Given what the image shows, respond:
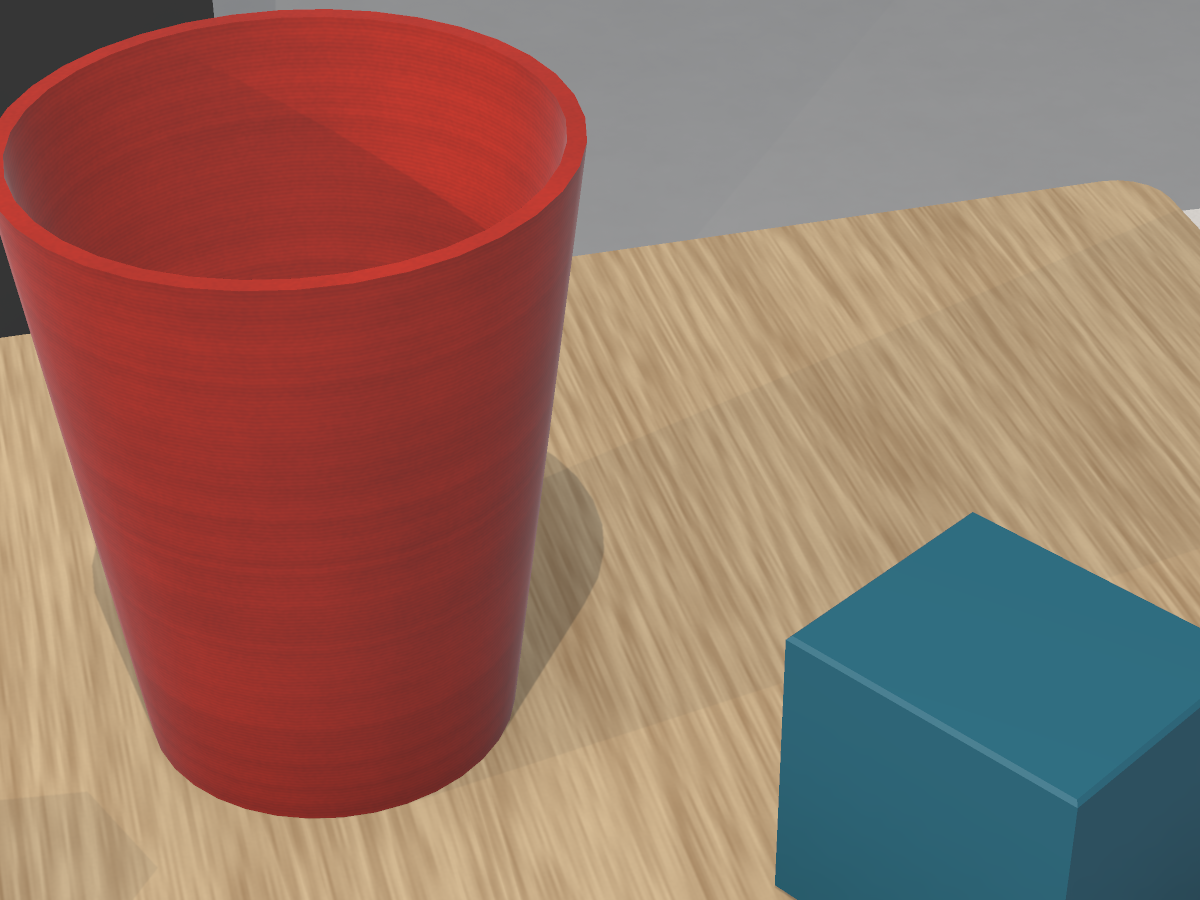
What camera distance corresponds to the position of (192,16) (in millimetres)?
1432

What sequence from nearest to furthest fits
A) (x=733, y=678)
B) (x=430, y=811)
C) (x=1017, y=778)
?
(x=1017, y=778), (x=430, y=811), (x=733, y=678)

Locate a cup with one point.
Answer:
(307,414)

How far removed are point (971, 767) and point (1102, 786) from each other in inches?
0.75

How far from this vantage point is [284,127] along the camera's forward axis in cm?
43.2

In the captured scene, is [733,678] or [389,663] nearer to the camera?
[389,663]

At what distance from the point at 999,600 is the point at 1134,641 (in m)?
0.021

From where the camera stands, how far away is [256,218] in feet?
1.437

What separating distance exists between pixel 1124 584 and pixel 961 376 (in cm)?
7.4

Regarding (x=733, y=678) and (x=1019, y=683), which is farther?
(x=733, y=678)

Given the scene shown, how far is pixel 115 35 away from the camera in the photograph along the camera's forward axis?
56.25 inches

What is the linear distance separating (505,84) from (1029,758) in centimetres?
13.7

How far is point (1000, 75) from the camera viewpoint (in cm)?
252.4

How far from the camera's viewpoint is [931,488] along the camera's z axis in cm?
50.1

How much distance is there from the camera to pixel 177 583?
1.296 feet

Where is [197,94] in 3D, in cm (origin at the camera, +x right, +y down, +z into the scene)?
(-6.6, -5.8, 42.5)

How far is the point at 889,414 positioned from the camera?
20.56 inches

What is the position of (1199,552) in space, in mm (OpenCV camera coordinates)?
(112, 19, 483)
